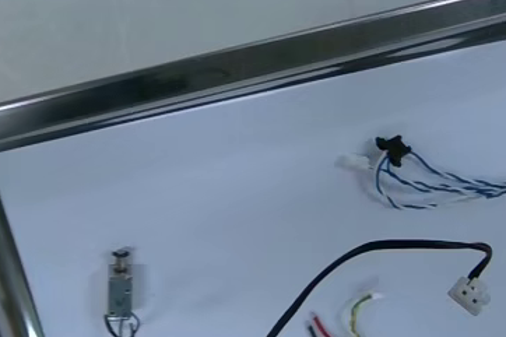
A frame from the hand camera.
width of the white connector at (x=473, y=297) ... 1.5 centimetres
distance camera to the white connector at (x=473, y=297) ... 26.0 centimetres
